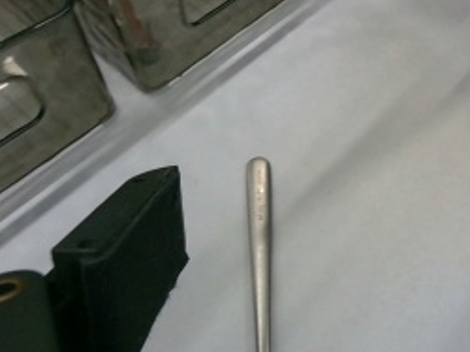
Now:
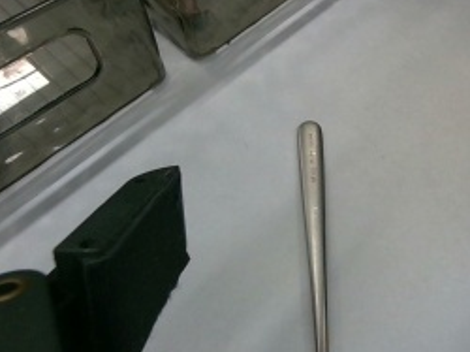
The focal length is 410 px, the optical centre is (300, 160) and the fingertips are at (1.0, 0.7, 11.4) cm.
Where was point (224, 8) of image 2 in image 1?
[175, 43]
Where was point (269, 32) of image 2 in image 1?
[221, 65]
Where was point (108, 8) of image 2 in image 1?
[50, 53]
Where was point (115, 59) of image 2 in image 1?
[61, 99]
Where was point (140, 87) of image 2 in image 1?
[89, 122]
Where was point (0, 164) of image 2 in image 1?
out of view
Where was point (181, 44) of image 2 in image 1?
[132, 77]
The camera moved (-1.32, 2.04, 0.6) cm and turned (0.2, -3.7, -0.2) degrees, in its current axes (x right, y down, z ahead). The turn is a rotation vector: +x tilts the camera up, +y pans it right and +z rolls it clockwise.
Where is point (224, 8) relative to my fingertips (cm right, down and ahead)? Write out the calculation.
Match in image 1: (175, 43)
Lens distortion: small
Without the rotation = (175, 43) rotated by (-0.2, 3.7, 0.2) degrees = (204, 46)
Shift in y = 46 - 8 = 38 px
Pixels from centre = 46 - 160 = -114 px
Depth = (focal length · move down - pixels from centre · move ahead) / shift = (410 · 2.04 - (-114) · 0.6) / 38 = (836.4 - (-68.4)) / 38 = 904.8 / 38 = 23.8 cm
Right of the camera = (x - centre x) · depth / focal length = (224 - 300) · 23.8 / 410 = -4.4 cm
Down from the camera = (y - centre y) · depth / focal length = (8 - 160) · 23.8 / 410 = -8.8 cm
From the fingertips = (right, down, depth) - fingertips = (-4.4, -8.8, 23.8) - (1.0, 0.7, 11.4) = (-5.4, -9.5, 12.4) cm
Between the fingers? no
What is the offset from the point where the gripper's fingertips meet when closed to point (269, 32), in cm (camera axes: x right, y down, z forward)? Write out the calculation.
Match in image 1: (221, 65)
Lens distortion: small
Without the rotation = (221, 65) rotated by (-0.2, 3.7, 0.2) degrees = (249, 67)
Shift in y = 67 - 32 = 35 px
Pixels from centre = 67 - 160 = -93 px
Depth = (focal length · move down - pixels from centre · move ahead) / shift = (410 · 2.04 - (-93) · 0.6) / 35 = (836.4 - (-55.8)) / 35 = 892.2 / 35 = 25.5 cm
Right of the camera = (x - centre x) · depth / focal length = (269 - 300) · 25.5 / 410 = -1.9 cm
Down from the camera = (y - centre y) · depth / focal length = (32 - 160) · 25.5 / 410 = -8.0 cm
From the fingertips = (right, down, depth) - fingertips = (-1.9, -8.0, 25.5) - (1.0, 0.7, 11.4) = (-2.9, -8.7, 14.1) cm
Between the fingers? no
